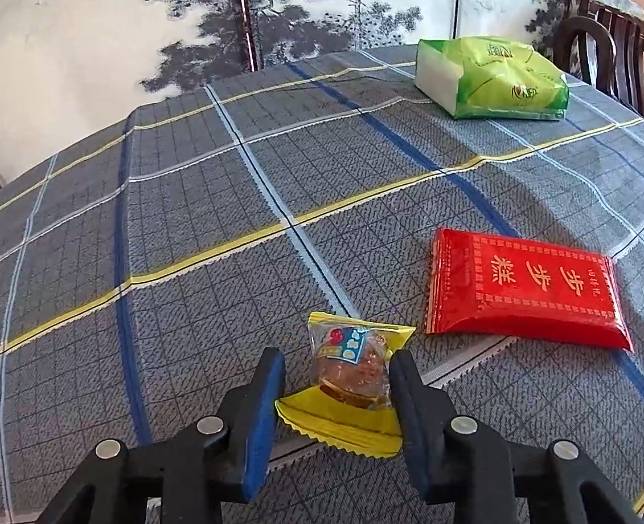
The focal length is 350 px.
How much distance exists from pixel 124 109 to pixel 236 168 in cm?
38.0

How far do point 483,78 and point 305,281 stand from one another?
224 mm

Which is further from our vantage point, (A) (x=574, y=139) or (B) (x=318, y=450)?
(A) (x=574, y=139)

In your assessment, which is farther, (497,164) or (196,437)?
(497,164)

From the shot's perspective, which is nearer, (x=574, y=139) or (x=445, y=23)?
(x=574, y=139)

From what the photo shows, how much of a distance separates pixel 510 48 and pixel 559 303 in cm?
27.5

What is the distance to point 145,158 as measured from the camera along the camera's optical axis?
10.51 inches

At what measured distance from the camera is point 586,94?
0.34 m

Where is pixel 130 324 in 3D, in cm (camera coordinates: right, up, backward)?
(-9.9, -3.1, -15.9)

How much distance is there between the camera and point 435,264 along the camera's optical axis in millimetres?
163

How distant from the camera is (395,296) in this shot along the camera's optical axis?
0.521 feet

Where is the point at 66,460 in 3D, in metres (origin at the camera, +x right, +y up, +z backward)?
(-0.120, -0.090, -0.111)

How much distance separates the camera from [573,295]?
13.4 centimetres

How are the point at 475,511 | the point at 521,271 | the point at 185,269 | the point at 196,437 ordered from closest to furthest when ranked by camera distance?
1. the point at 475,511
2. the point at 196,437
3. the point at 521,271
4. the point at 185,269

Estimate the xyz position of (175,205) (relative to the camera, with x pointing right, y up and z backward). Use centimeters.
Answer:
(-9.8, 3.8, -21.8)

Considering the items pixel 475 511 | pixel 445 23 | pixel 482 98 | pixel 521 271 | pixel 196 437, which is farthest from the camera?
pixel 445 23

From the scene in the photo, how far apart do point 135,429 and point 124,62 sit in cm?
51.7

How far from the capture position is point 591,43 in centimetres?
63.9

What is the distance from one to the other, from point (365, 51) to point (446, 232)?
0.37 metres

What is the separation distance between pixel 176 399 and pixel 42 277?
15.3cm

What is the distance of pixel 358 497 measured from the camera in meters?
0.10

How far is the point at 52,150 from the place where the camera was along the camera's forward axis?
1.418 feet

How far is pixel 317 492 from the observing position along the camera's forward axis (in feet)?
0.34
